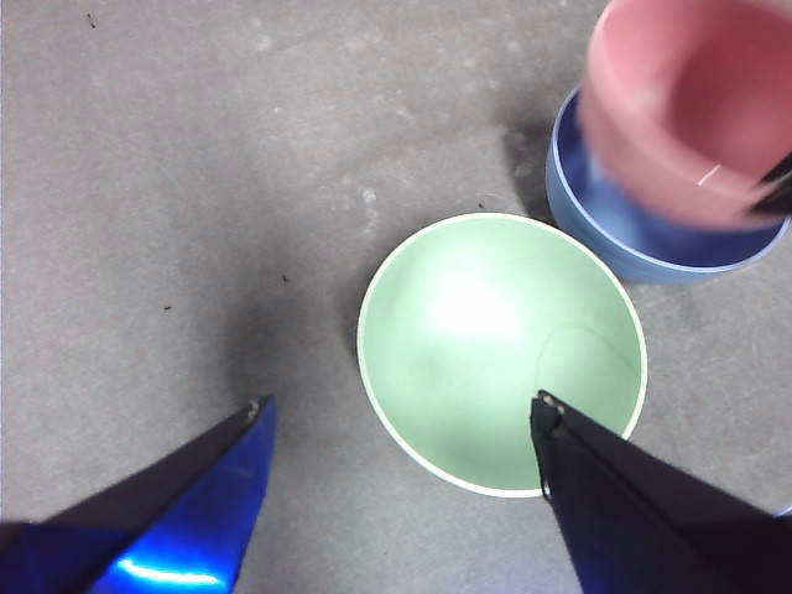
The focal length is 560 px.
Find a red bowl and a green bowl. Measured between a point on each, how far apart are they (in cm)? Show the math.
Red bowl: pixel (681, 105), depth: about 37.2 cm
Green bowl: pixel (501, 353), depth: about 35.6 cm
Gap in the image plane: about 20.1 cm
Depth gap = 37.2 - 35.6 = 1.6 cm
Distance = sqrt(gap in the image plane^2 + depth gap^2) = sqrt(20.1^2 + 1.6^2) = 20.2 cm
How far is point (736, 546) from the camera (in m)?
0.06
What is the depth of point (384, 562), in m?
0.32
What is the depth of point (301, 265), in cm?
37.8
